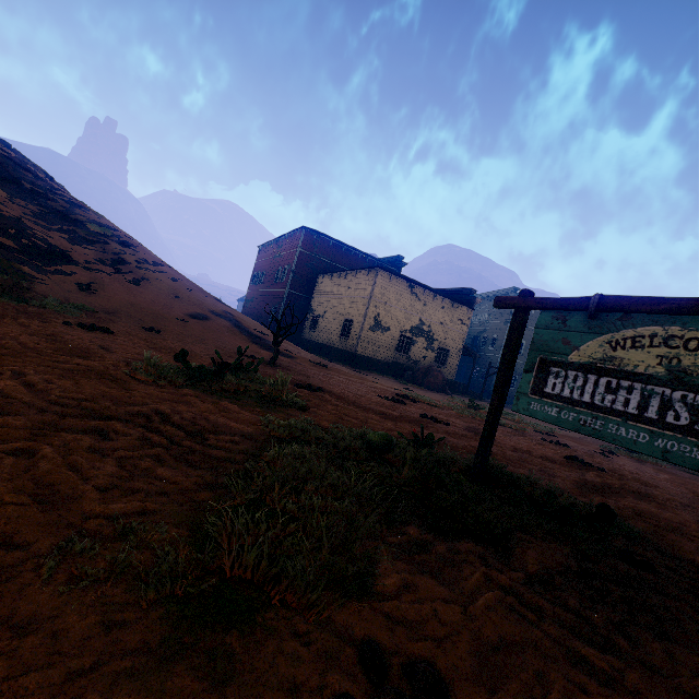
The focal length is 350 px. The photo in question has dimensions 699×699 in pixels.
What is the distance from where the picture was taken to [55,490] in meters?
1.77

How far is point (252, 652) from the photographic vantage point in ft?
3.85

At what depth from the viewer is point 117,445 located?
2.42m

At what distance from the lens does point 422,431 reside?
13.3 feet

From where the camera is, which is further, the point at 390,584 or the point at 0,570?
the point at 390,584

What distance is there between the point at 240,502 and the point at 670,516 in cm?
621

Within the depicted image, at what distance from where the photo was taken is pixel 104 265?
14.9 m

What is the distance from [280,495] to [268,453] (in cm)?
70

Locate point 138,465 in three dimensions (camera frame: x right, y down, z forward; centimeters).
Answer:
(-133, 73, 220)

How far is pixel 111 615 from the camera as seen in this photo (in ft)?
3.79

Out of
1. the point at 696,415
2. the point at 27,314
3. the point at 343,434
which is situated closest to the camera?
the point at 696,415

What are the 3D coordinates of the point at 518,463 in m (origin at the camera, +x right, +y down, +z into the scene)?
(2.84, 1.92, 5.89)

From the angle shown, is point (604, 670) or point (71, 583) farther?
point (604, 670)

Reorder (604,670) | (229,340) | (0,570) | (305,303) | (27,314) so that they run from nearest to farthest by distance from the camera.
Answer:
(0,570) → (604,670) → (27,314) → (229,340) → (305,303)

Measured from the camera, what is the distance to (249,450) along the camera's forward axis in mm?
2984

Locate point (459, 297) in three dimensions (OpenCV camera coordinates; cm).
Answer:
(966, -457, 3077)

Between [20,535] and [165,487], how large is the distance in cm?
72

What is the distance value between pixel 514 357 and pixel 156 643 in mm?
3925

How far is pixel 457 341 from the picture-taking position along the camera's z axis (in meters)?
28.8

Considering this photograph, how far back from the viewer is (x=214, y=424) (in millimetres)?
3475

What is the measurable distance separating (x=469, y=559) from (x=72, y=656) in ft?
6.61

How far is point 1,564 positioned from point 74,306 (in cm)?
1044

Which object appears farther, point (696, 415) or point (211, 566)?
point (696, 415)
